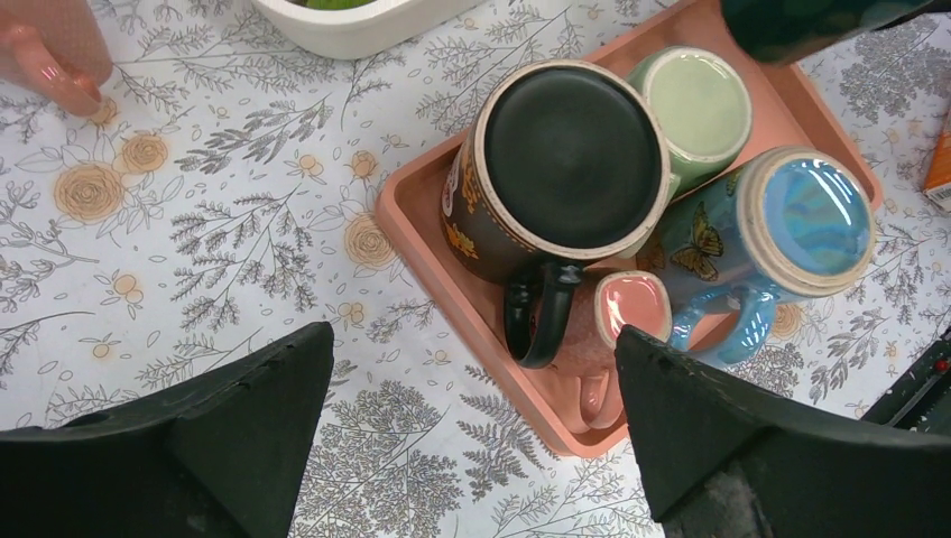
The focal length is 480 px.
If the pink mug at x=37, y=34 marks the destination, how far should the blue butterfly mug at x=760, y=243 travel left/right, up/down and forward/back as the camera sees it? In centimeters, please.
left by 37.1, up by 10.9, forward by 0.5
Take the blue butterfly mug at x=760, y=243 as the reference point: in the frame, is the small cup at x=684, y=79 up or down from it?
up
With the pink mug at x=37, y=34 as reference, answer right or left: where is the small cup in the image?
right
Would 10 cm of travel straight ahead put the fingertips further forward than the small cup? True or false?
false
